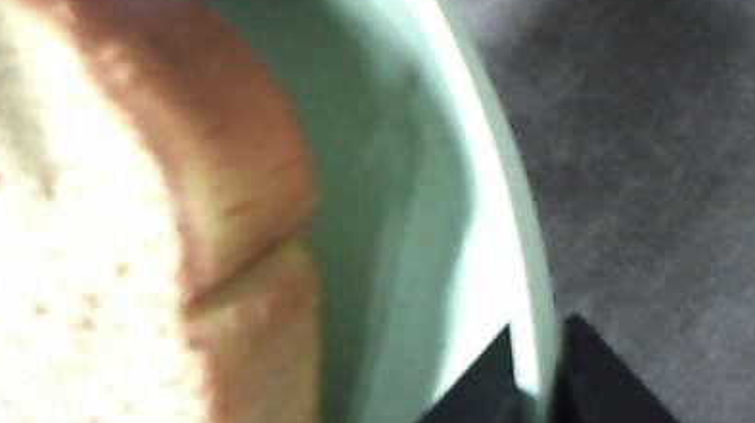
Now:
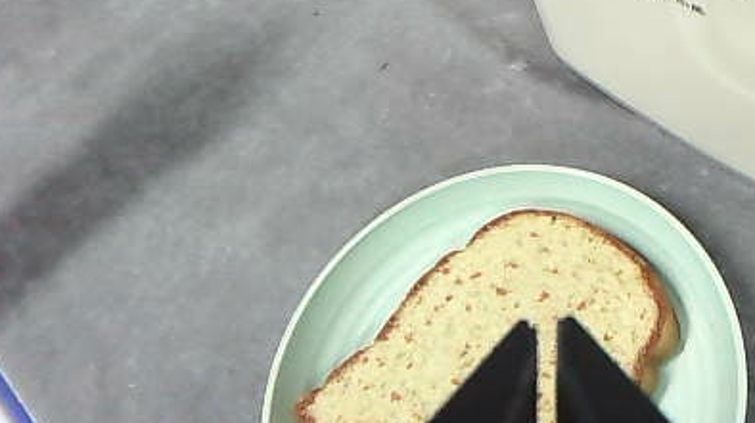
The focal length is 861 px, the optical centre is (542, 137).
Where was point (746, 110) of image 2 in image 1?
out of view
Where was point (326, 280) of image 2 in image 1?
hidden
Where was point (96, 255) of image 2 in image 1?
hidden
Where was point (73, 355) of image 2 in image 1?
hidden
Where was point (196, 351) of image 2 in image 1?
hidden
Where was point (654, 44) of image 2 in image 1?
out of view
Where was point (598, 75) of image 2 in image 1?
out of view
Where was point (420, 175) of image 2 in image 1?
out of view
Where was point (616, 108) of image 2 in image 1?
out of view
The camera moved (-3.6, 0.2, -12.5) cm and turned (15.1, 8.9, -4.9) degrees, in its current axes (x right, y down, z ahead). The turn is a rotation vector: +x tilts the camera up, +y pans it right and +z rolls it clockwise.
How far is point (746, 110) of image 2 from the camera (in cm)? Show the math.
In image 1: out of view, so can't triangulate
Depth ≈ 33.5 cm
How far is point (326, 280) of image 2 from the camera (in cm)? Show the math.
In image 1: hidden, so can't triangulate
Depth ≈ 39.5 cm
